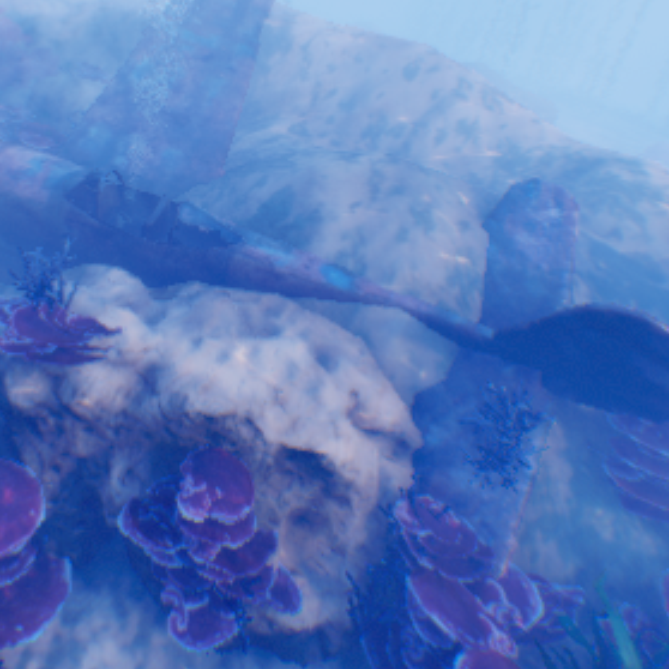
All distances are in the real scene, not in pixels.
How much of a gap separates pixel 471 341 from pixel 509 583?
2.45 metres

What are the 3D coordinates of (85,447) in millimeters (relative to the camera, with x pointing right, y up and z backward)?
(-2350, -1004, -7247)

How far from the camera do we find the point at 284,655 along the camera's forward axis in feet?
24.8

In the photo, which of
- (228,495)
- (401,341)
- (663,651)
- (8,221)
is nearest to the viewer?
(228,495)

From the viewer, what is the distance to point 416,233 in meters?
9.64

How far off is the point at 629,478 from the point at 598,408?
0.86 meters

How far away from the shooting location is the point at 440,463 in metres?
8.56

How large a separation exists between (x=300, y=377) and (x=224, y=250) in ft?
7.52

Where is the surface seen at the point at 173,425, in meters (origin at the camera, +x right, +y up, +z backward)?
(-1.48, -0.77, -7.07)

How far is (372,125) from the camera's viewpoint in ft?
45.8

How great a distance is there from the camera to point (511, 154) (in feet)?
44.6

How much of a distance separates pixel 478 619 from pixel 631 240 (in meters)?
6.75

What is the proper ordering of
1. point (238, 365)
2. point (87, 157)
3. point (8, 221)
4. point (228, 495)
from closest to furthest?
point (228, 495), point (238, 365), point (8, 221), point (87, 157)

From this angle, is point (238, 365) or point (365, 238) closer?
point (238, 365)

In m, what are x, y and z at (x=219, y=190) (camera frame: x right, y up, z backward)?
(-1.70, 2.13, -10.93)

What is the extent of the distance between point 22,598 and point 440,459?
13.9 ft

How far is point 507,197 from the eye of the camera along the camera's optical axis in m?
10.4

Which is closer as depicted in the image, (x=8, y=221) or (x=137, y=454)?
(x=137, y=454)

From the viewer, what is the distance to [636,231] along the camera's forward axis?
12005mm

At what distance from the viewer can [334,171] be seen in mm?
10180

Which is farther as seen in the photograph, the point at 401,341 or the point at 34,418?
the point at 401,341

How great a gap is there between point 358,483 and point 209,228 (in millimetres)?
3956

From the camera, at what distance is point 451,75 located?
14551mm
